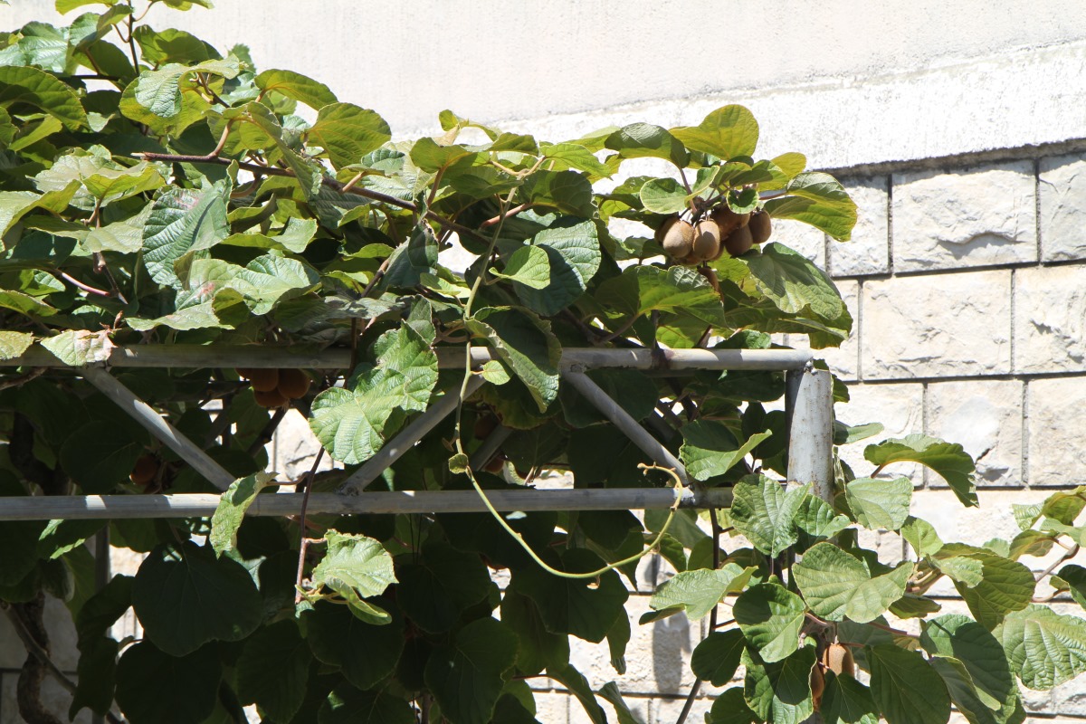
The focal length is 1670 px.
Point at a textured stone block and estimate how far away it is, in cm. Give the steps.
Position in the image: (936, 326)
Edges: (860, 337), (1010, 316)
Size in the image = √((1010 − 860)² + (337 − 316)²) = 151 px
True size ≈ 36.1 cm
Distance = focal length × true size / size in the image = 1670 × 36.1 / 151 = 399.3 cm
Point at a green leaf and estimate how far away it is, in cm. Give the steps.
Position in the image: (376, 397)
Edges: (327, 450), (427, 344)
Size in the image = √((427 − 327)² + (450 − 344)²) = 146 px
True size ≈ 18.2 cm
Distance = focal length × true size / size in the image = 1670 × 18.2 / 146 = 208.2 cm
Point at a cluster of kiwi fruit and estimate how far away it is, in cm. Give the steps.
Position in the image: (711, 233)
Edges: (656, 240), (771, 226)
Size in the image = √((771 − 656)² + (240 − 226)²) = 116 px
True size ≈ 16.4 cm
Distance = focal length × true size / size in the image = 1670 × 16.4 / 116 = 236.1 cm
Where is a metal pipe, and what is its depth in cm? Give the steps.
Position in the image: (157, 425)
Edges: (81, 366), (229, 485)
Size in the image = √((229 − 81)² + (485 − 366)²) = 190 px
True size ≈ 25.4 cm
Distance = focal length × true size / size in the image = 1670 × 25.4 / 190 = 223.3 cm
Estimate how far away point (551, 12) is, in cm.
456.9
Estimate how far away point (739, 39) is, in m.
4.289
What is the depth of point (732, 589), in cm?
225.6
